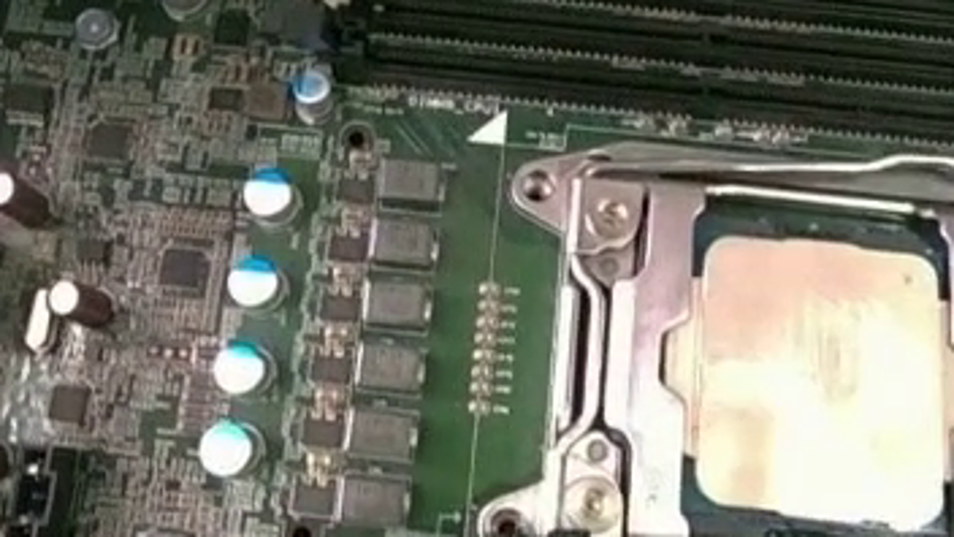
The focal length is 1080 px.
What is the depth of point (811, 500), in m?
0.163
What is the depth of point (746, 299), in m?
0.173
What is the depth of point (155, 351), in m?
0.177
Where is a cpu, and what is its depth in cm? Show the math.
Position in the image: (817, 359)
Endpoints: (666, 375), (948, 389)
Apparent size = √((948 − 666)² + (389 − 375)²) = 282 px
Actual size ≈ 4.4 cm
Distance = focal length × actual size / apparent size = 1080 × 4.4 / 282 = 16.9 cm
